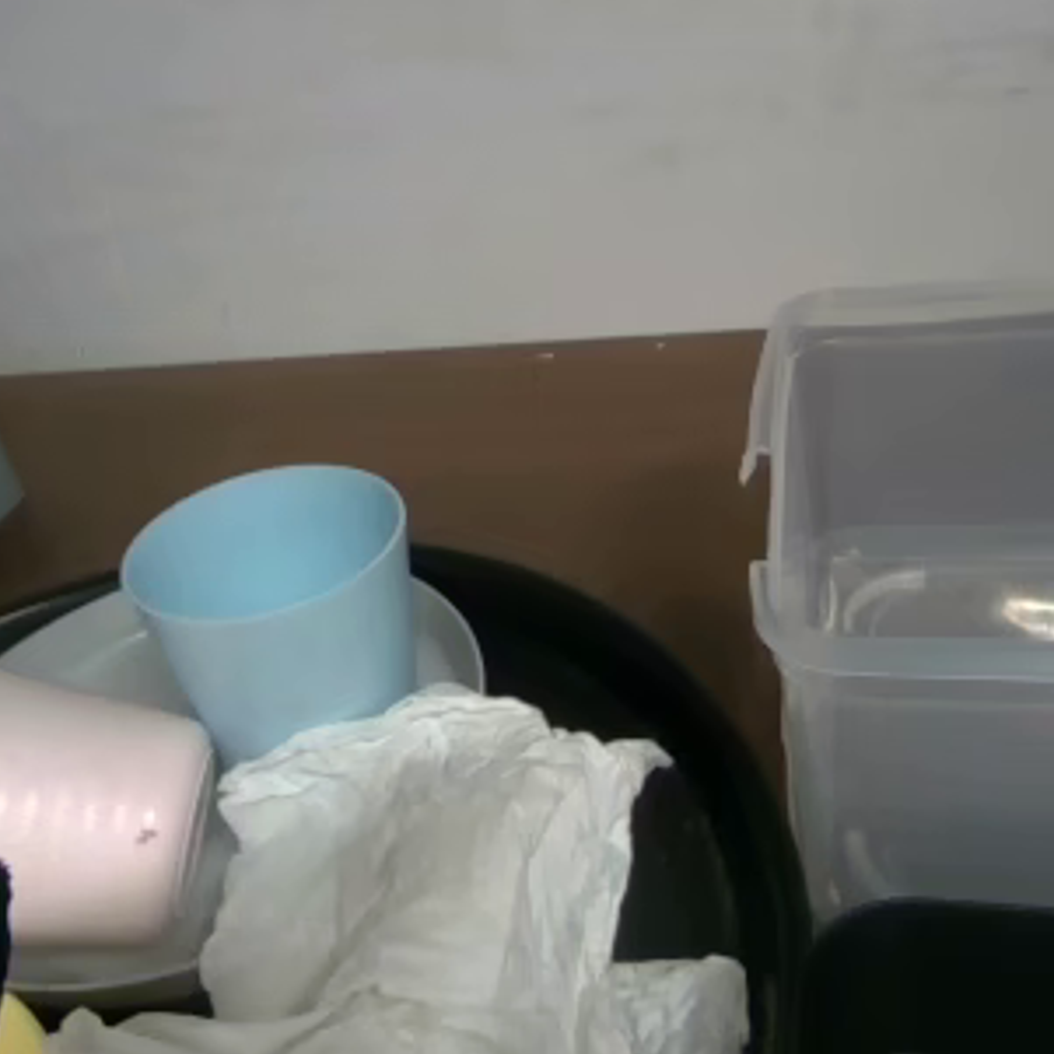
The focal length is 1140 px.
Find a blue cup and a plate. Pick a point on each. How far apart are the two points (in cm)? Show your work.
Blue cup: pixel (267, 572), depth ≈ 34.7 cm
Plate: pixel (99, 656), depth ≈ 40.9 cm
Difference in the image plane ≈ 8.4 cm
Depth difference = 40.9 − 34.7 = 6.2 cm
Total distance = √(difference in the image plane² + depth difference²) = √(8.4² + 6.2²) = 10.4 cm
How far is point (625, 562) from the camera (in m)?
0.442
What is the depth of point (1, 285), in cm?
68.4
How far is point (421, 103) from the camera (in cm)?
58.6
